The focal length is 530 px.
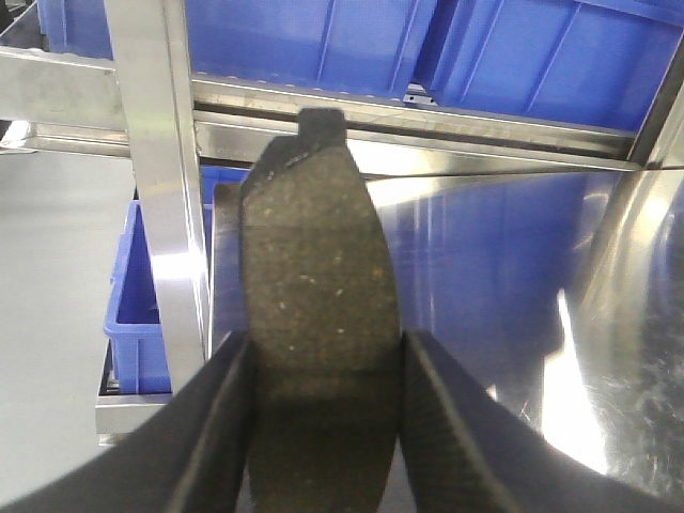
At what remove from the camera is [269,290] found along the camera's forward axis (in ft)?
0.37

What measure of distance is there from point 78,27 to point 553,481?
24.98 inches

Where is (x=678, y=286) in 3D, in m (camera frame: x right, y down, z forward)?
(0.316, 0.048, 0.481)

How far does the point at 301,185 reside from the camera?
11.0cm

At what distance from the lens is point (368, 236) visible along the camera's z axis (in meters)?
0.11

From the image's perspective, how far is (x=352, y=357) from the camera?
11.4cm

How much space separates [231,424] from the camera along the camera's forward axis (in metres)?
0.09

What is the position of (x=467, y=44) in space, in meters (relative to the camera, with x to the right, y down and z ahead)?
(0.169, -0.233, 0.649)

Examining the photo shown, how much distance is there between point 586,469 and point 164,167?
0.53 meters

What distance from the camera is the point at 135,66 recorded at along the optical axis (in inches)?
18.96

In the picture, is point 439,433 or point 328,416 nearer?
point 439,433

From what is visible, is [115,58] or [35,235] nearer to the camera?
[115,58]

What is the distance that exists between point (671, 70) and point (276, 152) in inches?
27.60

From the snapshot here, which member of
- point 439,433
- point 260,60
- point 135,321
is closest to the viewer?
point 439,433

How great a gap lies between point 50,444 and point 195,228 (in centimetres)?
87.5

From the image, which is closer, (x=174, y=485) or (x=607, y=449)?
(x=174, y=485)

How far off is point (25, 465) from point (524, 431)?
4.363ft

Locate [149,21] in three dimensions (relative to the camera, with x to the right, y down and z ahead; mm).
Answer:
(-158, -186, 463)

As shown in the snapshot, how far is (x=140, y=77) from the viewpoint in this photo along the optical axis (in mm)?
488

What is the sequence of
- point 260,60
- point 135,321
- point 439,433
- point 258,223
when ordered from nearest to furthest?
1. point 439,433
2. point 258,223
3. point 260,60
4. point 135,321

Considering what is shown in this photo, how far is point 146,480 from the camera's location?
65mm

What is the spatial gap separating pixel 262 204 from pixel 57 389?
140.1cm

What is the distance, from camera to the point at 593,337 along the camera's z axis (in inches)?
16.46
